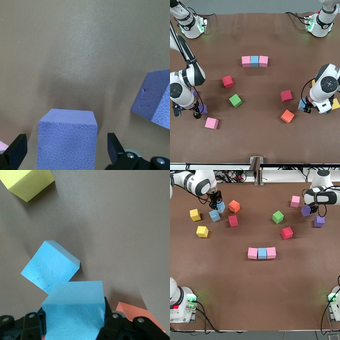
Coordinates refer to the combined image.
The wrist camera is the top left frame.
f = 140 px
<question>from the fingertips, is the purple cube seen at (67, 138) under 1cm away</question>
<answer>No.</answer>
